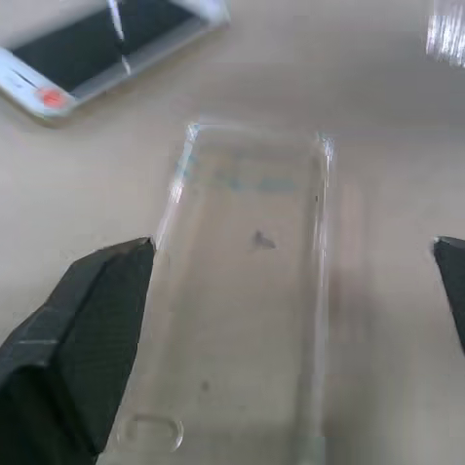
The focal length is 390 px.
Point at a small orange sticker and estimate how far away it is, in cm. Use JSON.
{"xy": [53, 97], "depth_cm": 15.9}
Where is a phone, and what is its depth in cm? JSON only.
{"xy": [63, 67], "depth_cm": 16.9}
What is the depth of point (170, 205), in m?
0.14
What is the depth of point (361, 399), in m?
0.11
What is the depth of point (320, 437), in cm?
10.2
